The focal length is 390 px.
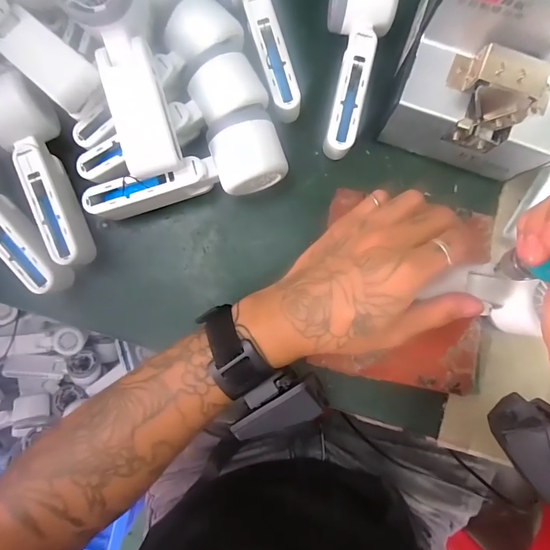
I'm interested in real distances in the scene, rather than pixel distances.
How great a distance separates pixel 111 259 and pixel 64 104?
0.129m

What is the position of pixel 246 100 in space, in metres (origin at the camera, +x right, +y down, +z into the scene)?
(-0.023, -0.145, 0.319)

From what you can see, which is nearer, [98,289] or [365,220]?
[365,220]

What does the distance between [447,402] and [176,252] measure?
0.890ft

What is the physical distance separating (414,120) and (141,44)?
0.216 m

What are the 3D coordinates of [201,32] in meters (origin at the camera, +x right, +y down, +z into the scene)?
(-0.059, -0.196, 0.307)

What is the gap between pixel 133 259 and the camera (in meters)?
0.352

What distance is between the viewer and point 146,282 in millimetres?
354

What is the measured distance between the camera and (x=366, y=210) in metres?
0.285

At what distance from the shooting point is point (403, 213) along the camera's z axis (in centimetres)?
27.2

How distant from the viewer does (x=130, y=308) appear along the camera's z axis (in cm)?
35.0

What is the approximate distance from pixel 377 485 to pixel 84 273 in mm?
369

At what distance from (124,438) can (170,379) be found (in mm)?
47

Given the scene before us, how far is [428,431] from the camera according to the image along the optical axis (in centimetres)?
34.4

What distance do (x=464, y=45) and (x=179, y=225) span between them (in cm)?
26.7

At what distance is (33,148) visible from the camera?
0.315 m

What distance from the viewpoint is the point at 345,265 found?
0.852ft

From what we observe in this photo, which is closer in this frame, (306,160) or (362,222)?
(362,222)

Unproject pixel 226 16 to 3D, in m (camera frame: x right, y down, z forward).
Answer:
(-0.040, -0.215, 0.316)

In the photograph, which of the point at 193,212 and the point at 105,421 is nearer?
the point at 105,421

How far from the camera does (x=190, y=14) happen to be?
0.303 metres
